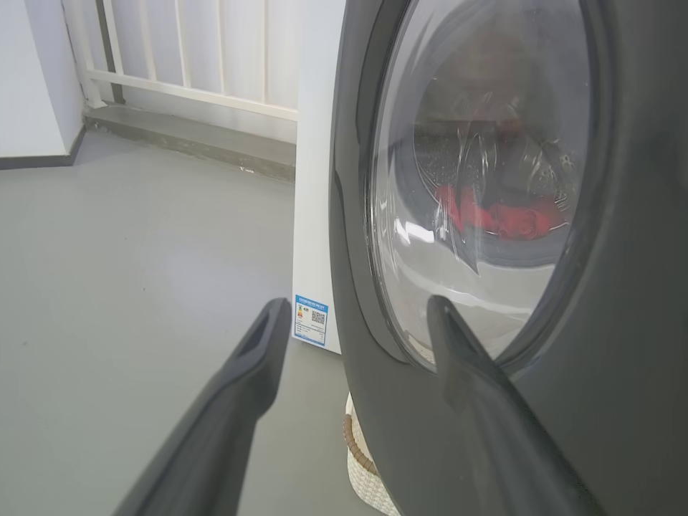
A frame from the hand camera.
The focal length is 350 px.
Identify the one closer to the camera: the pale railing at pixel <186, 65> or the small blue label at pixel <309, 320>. small blue label
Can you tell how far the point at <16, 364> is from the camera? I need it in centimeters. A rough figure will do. 64
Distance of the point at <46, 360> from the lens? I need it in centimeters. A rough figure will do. 65
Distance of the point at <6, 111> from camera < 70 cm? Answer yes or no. No.
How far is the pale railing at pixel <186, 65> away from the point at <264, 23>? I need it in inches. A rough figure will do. 15
